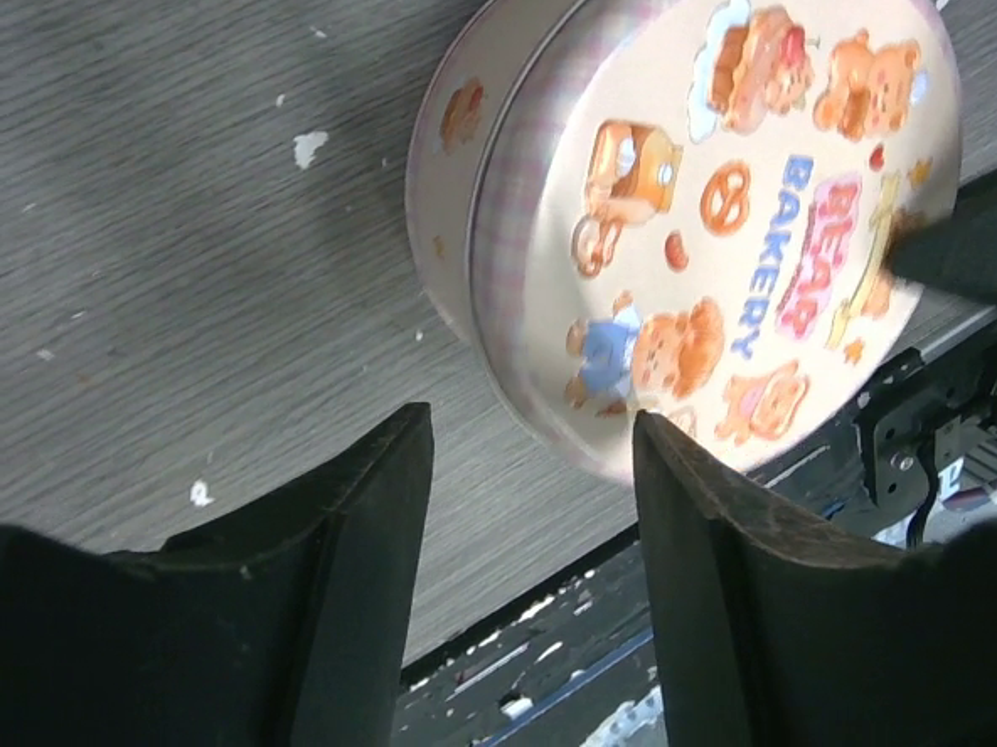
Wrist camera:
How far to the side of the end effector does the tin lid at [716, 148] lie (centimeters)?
3.8 right
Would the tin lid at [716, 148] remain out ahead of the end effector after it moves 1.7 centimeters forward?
Yes.
